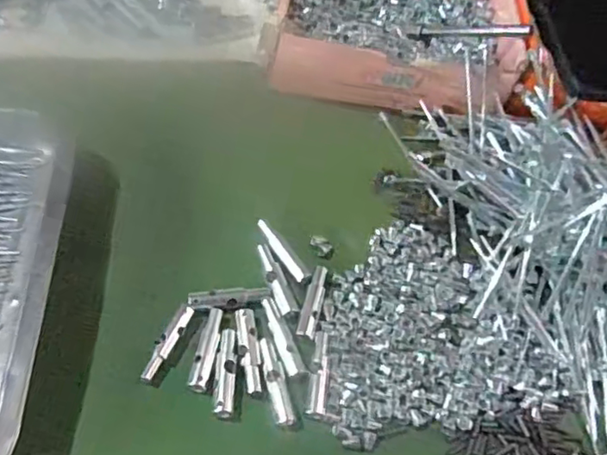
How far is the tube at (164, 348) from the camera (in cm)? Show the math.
Edge pixels: (190, 307), (143, 382)
Actual span ≈ 5.2 cm
Apparent span = sqrt((190 - 143)^2 + (382 - 307)^2) = 89 px
Focal length ≈ 590 px
Distance from the camera = focal length * actual span / apparent span = 590 * 5.2 / 89 = 34.5 cm
